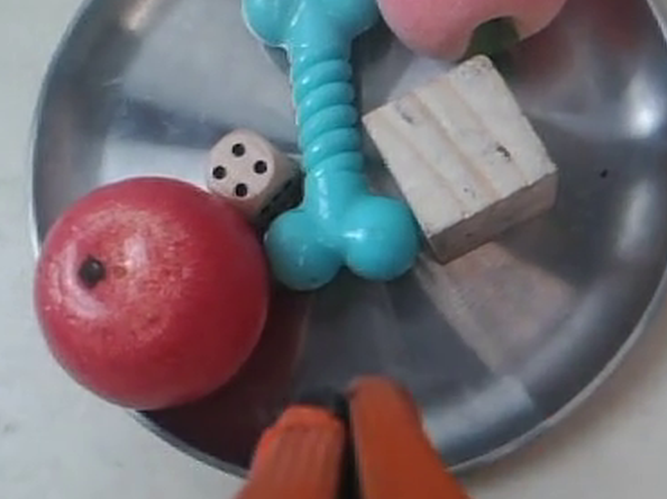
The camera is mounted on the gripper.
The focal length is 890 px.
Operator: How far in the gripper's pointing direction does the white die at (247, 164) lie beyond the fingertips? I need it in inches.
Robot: About 9 inches, forward only.
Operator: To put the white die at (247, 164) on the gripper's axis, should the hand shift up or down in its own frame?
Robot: It's down.
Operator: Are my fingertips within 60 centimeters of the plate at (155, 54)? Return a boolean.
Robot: true
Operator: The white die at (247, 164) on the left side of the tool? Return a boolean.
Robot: true
